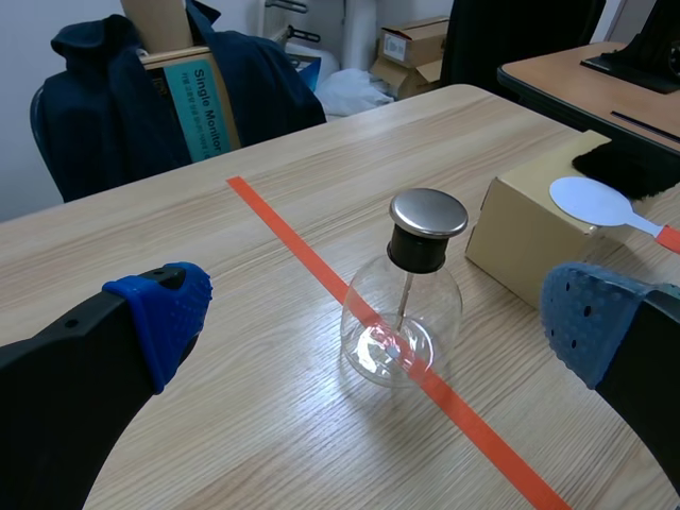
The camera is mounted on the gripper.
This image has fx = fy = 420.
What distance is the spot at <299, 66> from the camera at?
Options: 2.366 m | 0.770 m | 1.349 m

2.366 m

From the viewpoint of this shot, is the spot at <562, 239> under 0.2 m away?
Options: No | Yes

No

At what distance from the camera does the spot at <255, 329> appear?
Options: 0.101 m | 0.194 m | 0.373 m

0.373 m

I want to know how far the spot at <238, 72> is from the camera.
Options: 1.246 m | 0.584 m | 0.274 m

0.584 m

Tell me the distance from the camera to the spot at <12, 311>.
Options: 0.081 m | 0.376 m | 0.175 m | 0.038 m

0.376 m

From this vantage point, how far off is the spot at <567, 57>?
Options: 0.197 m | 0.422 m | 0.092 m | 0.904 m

0.904 m

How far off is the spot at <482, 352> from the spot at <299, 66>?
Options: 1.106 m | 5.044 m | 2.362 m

2.362 m

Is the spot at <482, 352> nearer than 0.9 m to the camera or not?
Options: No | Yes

Yes

